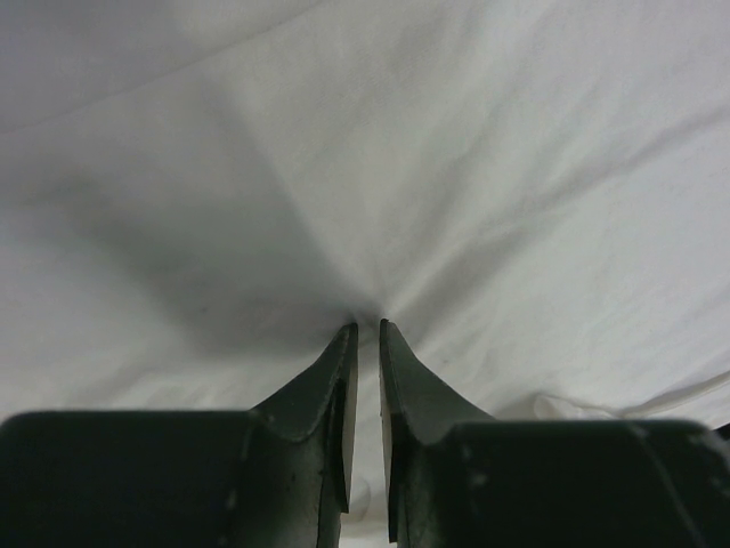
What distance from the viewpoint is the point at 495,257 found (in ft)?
0.49

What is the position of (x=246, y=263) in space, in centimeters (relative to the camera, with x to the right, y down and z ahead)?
(-3.4, -0.3, 12.3)

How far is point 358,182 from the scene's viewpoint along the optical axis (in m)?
0.12

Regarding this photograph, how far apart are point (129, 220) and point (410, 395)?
77 millimetres

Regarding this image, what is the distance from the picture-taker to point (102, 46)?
0.274ft

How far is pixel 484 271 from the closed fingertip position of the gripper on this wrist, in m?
0.04

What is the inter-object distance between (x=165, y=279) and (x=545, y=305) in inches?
5.28

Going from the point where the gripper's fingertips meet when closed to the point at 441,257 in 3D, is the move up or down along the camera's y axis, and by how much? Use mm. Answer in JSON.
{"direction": "up", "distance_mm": 24}

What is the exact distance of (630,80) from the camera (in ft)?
0.39

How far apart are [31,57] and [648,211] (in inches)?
6.93

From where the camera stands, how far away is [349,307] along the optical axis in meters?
0.14

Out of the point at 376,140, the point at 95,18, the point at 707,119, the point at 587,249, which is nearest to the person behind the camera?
the point at 95,18

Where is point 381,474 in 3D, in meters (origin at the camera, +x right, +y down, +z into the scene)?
(0.005, 0.100, 0.225)

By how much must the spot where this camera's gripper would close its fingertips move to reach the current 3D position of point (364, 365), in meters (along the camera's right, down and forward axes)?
(-0.001, 0.015, 0.016)

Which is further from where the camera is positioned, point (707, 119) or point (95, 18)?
point (707, 119)

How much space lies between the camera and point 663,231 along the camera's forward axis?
16.4 cm

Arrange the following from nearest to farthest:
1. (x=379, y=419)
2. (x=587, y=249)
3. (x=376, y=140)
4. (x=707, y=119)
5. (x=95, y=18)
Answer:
(x=95, y=18) < (x=376, y=140) < (x=707, y=119) < (x=587, y=249) < (x=379, y=419)

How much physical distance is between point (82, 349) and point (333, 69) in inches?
4.09

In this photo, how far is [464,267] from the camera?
14.7cm

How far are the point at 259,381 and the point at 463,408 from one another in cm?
9.4

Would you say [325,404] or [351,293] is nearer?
[325,404]

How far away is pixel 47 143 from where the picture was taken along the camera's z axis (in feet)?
0.30

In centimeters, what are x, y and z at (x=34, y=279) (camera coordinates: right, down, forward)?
(-8.3, 0.1, 10.9)

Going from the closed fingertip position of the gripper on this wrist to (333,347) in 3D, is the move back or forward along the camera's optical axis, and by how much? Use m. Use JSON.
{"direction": "back", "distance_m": 0.030}

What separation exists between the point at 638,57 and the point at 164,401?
0.571ft

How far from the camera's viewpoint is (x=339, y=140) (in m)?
0.11

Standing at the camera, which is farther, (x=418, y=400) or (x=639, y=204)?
(x=639, y=204)
